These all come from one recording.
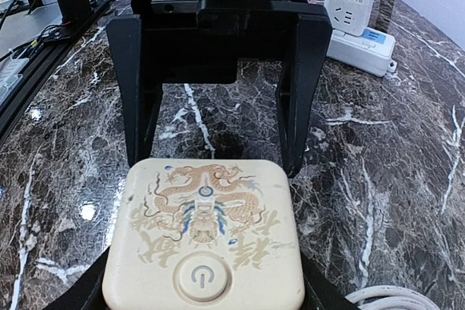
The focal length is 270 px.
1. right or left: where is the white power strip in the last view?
Right
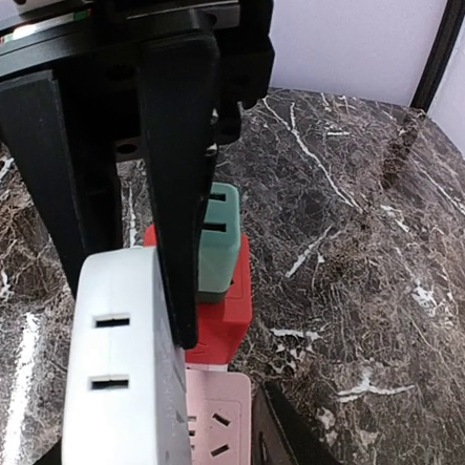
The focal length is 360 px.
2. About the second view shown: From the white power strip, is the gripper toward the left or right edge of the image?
Right
